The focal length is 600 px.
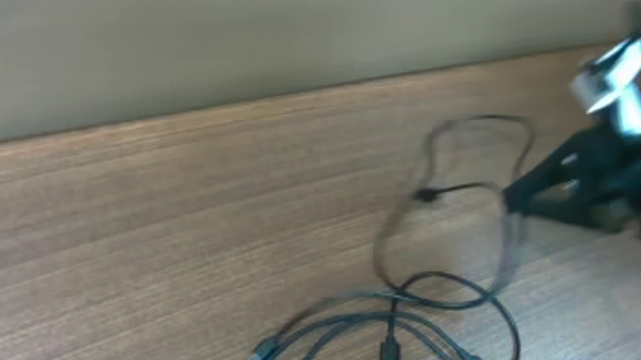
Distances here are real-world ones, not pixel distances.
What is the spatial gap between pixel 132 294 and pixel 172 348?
0.161ft

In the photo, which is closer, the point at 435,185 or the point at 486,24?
the point at 435,185

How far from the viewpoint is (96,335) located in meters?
0.410

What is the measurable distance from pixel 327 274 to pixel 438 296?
3.84 inches

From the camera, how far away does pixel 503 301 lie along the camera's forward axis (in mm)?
508

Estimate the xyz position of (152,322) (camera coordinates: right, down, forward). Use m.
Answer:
(-0.117, 0.100, 0.425)

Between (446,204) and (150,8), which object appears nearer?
(150,8)

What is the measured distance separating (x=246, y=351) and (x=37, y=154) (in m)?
0.219

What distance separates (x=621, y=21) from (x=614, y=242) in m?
0.337

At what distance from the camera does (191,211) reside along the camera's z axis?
481 millimetres

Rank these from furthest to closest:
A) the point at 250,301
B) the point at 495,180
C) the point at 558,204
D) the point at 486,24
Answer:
1. the point at 486,24
2. the point at 495,180
3. the point at 250,301
4. the point at 558,204

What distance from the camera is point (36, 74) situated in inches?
17.61

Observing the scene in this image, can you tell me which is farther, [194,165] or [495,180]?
[495,180]

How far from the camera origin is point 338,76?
0.599 meters

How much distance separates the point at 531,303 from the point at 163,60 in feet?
1.217

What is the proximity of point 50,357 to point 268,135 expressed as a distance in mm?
248

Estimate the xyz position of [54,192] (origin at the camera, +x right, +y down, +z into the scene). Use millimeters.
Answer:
(-195, 10, 460)

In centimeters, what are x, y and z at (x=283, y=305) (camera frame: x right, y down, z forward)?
(-2.7, 9.6, 45.6)

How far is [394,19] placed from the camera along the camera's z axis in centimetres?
56.0

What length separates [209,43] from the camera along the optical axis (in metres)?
0.493

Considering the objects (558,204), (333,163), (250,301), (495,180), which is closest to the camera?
(558,204)

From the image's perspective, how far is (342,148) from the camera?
0.557m

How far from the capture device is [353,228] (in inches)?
20.13
